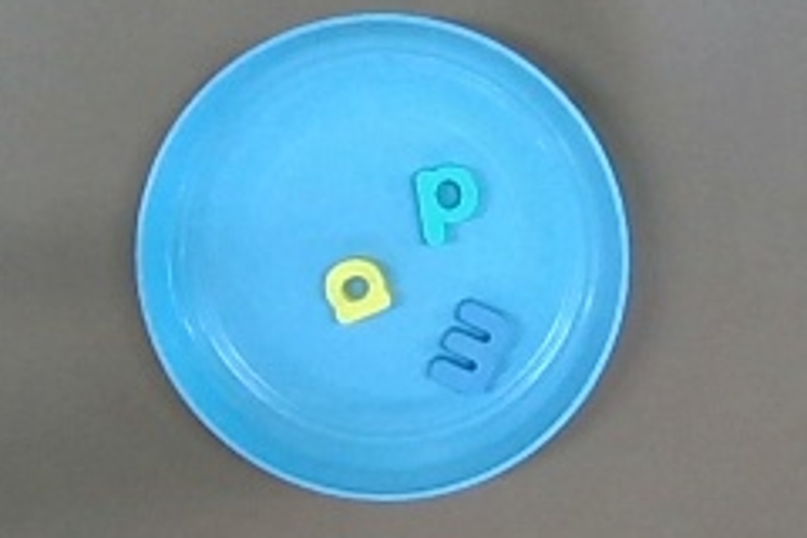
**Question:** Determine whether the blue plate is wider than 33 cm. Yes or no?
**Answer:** No

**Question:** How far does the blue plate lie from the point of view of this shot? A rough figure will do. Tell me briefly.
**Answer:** The depth of the blue plate is 54 cm.

